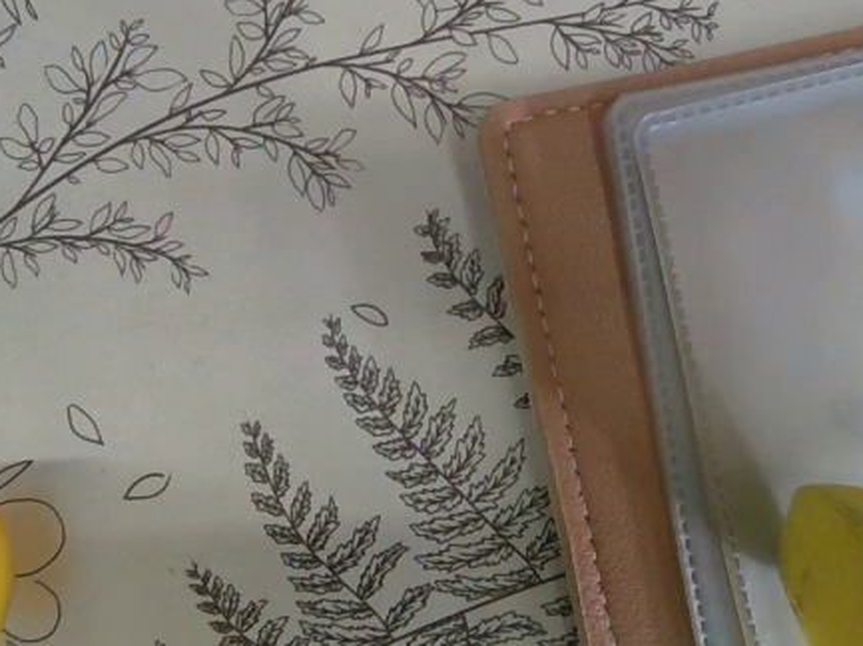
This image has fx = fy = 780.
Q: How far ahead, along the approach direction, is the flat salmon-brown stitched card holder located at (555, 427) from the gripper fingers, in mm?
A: 13 mm.
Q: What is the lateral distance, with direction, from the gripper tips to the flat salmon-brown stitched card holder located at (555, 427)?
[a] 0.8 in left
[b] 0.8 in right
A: b
